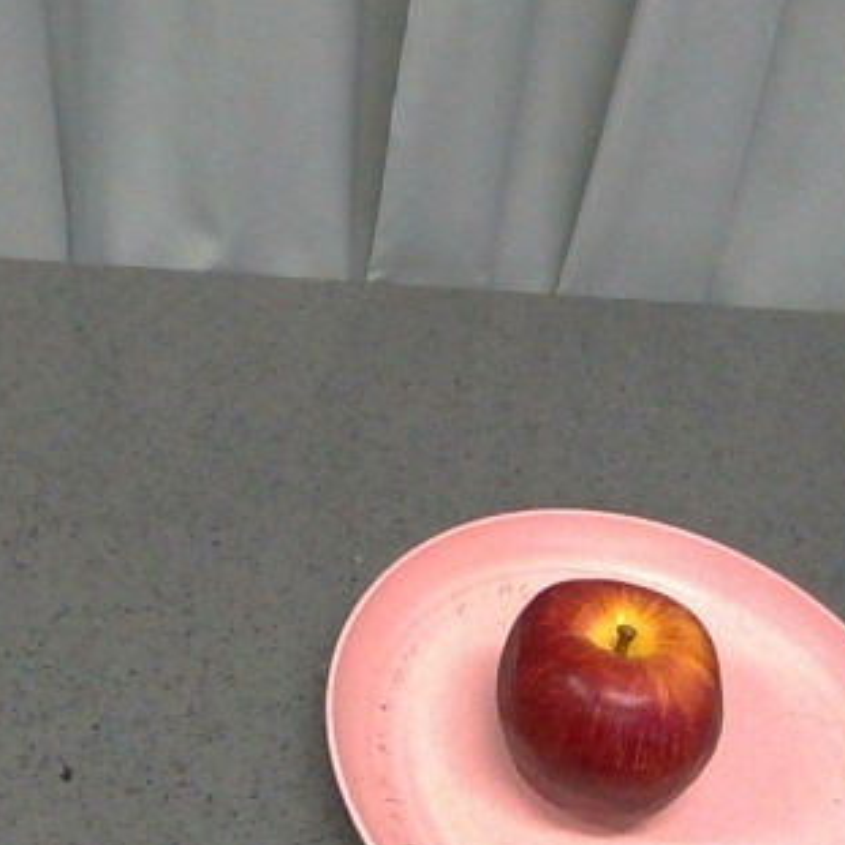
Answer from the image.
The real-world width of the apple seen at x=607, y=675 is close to 7 cm.
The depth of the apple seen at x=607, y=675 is 36 cm.
